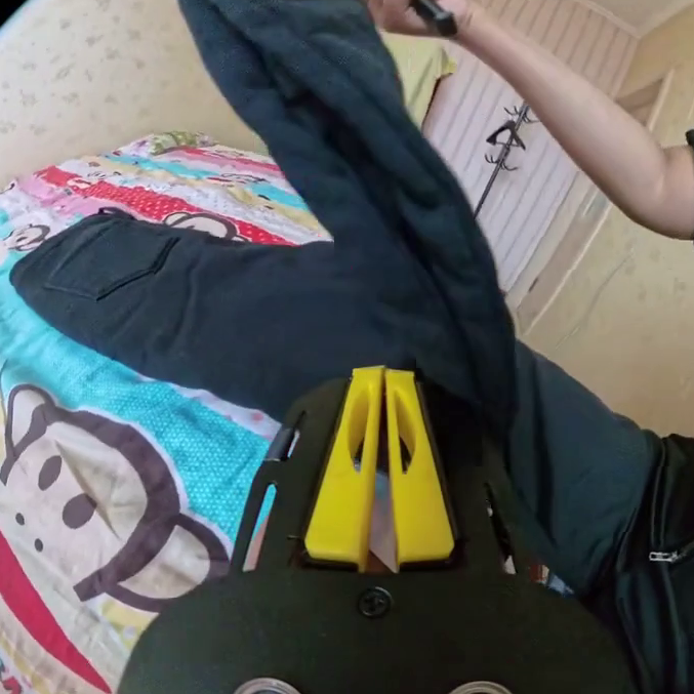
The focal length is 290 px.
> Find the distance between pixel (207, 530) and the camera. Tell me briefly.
Close to 0.13 m.
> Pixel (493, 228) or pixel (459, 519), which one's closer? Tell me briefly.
Pixel (459, 519), it seems.
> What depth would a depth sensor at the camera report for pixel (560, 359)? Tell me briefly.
1.24 m from the camera.
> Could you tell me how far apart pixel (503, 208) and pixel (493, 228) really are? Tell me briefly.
Estimated: 0.21 m.
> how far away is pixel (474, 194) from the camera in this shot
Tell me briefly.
Roughly 2.24 m from the viewpoint.
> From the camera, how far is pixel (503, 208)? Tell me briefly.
It's roughly 2.20 m from the lens.
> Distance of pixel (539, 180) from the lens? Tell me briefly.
I'd estimate 1.94 m.
